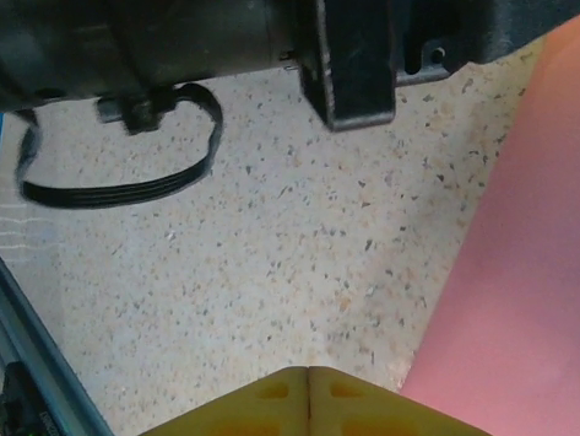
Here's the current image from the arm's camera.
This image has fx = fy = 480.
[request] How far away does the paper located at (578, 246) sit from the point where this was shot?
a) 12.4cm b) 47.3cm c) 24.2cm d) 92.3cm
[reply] a)
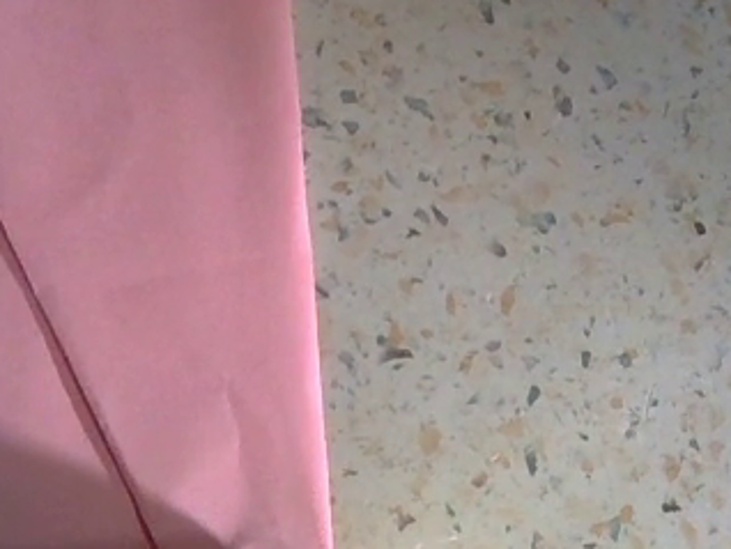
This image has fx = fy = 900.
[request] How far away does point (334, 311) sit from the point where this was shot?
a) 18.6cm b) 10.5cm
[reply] b)
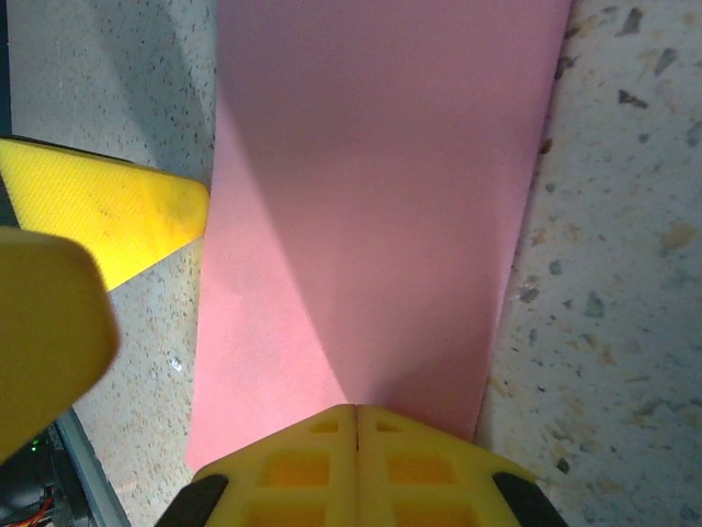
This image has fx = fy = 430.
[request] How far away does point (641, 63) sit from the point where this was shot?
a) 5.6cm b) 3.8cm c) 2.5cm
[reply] a)
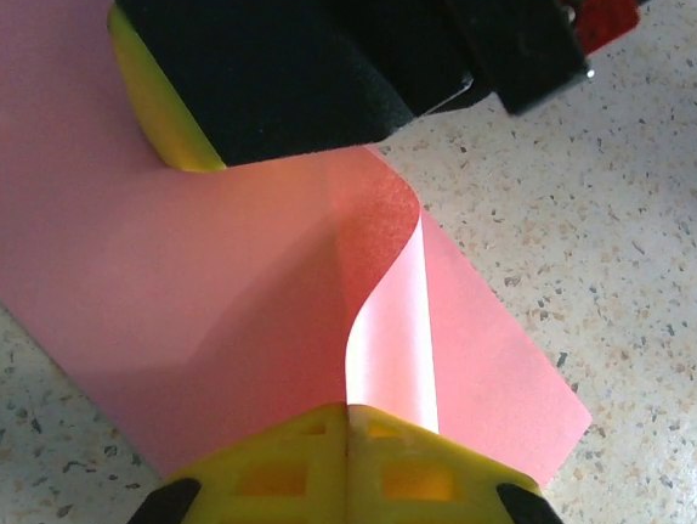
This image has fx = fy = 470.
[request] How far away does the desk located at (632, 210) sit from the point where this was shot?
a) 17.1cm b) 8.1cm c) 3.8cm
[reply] a)
